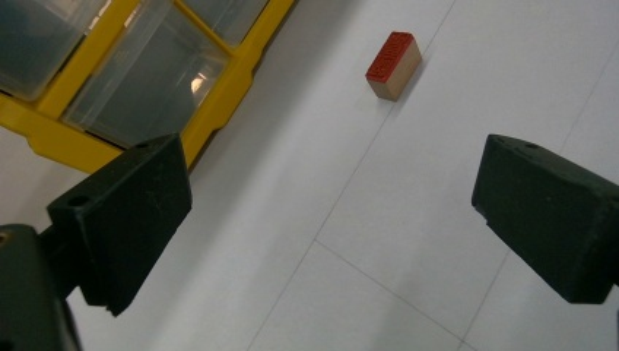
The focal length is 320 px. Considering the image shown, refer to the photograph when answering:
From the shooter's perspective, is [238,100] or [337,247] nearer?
[337,247]

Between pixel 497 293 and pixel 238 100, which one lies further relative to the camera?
pixel 238 100

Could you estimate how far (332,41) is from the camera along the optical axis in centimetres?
26.3

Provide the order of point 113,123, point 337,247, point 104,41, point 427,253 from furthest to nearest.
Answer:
1. point 113,123
2. point 104,41
3. point 337,247
4. point 427,253

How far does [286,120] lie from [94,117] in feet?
0.45

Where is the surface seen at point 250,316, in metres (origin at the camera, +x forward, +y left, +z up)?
(0.196, 0.037, -0.088)

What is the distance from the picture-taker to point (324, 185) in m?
0.21

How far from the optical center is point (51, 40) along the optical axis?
200 millimetres

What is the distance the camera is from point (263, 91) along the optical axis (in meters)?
0.28

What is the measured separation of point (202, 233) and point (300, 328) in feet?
0.38

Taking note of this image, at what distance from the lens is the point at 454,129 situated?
17.8 centimetres

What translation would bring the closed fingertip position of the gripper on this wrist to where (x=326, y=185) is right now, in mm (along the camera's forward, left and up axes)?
(100, -6, -11)

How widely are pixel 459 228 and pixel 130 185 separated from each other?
145 mm

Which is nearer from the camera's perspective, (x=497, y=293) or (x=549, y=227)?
(x=549, y=227)

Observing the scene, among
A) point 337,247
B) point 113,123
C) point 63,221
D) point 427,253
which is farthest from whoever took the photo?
point 113,123

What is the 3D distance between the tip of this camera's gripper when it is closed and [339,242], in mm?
91

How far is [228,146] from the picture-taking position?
278mm

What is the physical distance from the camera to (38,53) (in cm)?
19.8

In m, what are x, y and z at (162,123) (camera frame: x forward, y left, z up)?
(0.263, 0.122, 0.043)

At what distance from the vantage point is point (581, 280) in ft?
0.21

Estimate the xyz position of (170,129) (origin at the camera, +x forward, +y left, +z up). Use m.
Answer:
(0.270, 0.119, 0.039)

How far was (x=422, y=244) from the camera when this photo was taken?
0.16 meters

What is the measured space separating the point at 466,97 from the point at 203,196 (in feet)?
0.69

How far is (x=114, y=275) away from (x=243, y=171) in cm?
19.2

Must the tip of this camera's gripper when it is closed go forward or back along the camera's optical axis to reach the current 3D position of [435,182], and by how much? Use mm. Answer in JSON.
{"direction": "forward", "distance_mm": 64}

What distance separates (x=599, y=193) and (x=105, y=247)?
3.80 inches

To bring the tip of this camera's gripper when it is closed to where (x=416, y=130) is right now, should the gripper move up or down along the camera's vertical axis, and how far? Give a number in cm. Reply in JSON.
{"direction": "up", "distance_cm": 2.2}
